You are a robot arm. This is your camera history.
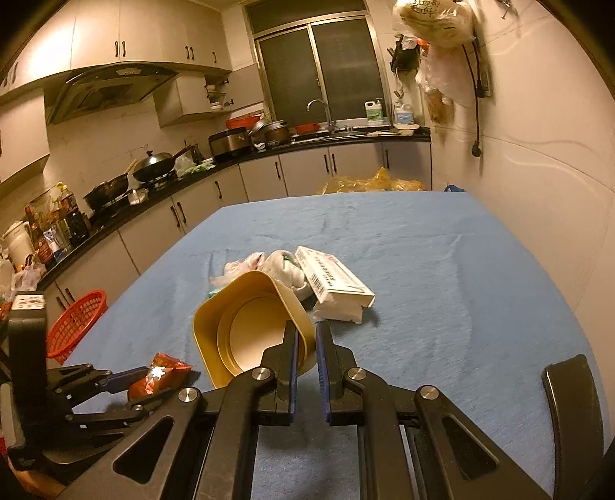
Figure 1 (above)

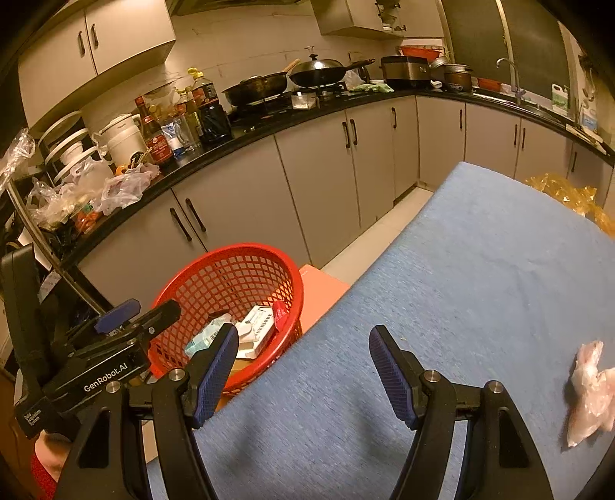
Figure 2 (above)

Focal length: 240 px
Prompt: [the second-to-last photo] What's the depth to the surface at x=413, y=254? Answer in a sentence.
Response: As far as I can tell, the surface at x=413, y=254 is 0.299 m from the camera.

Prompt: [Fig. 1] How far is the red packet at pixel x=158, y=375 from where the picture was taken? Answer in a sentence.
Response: The distance between the camera and the red packet at pixel x=158, y=375 comes out to 0.164 m.

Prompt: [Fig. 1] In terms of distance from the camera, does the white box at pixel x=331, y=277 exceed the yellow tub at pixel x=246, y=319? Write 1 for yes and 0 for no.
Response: 1

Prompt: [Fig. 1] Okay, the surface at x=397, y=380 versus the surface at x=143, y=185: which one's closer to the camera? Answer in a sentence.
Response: When the surface at x=397, y=380 and the surface at x=143, y=185 are compared by distance to the camera, the closer is the surface at x=397, y=380.

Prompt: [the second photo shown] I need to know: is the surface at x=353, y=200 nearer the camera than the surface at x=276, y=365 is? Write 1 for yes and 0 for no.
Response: 0

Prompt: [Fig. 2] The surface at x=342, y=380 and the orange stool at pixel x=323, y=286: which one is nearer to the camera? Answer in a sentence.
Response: Between the orange stool at pixel x=323, y=286 and the surface at x=342, y=380, the nearer to the camera turns out to be the surface at x=342, y=380.

